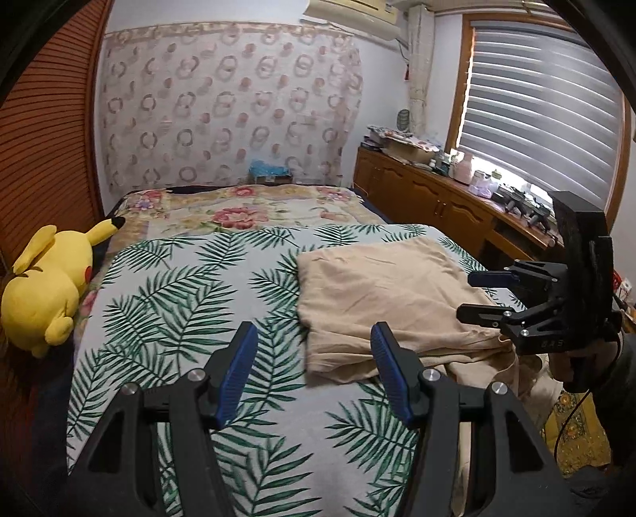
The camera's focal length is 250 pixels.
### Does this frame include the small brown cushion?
no

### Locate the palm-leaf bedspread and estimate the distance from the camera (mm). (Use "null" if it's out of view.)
(179, 310), 247mm

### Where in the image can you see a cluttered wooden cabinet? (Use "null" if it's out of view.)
(429, 198)

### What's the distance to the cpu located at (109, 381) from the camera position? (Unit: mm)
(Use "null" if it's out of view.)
null

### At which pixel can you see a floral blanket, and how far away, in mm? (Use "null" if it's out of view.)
(247, 210), 1149mm

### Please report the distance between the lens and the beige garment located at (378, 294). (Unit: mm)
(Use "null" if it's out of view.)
267

